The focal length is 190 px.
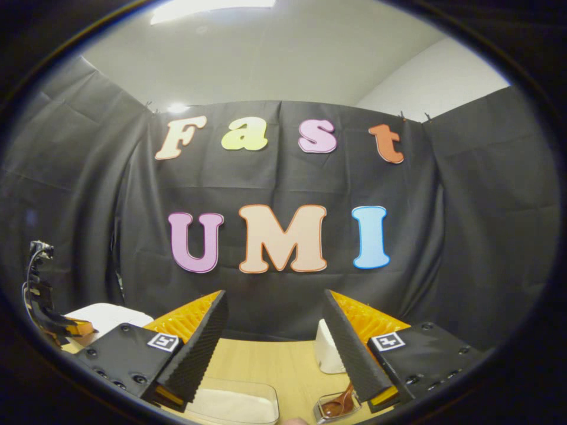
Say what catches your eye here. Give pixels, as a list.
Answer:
- tabletop (279, 363)

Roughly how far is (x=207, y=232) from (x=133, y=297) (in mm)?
523

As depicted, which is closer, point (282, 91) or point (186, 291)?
point (186, 291)

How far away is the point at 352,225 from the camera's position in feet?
2.63

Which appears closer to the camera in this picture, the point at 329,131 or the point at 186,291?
the point at 186,291

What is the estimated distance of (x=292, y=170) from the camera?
2.846ft

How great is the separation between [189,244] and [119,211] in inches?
15.03

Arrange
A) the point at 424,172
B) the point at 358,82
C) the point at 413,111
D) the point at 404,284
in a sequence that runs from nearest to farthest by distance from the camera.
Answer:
the point at 404,284 → the point at 424,172 → the point at 413,111 → the point at 358,82

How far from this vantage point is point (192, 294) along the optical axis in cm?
70.3

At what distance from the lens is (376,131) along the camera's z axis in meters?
0.96

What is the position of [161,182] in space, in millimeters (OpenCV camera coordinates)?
(-596, -174, 781)

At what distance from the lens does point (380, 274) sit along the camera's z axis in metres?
0.72

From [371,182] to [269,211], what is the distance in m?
0.53

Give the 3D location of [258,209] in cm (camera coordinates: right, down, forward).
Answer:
(-10.7, -1.3, 80.1)

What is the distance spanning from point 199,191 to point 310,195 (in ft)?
1.64

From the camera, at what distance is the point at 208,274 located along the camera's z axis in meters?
0.74

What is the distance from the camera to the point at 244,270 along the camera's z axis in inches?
29.23

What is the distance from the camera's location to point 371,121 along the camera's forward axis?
1.00 meters
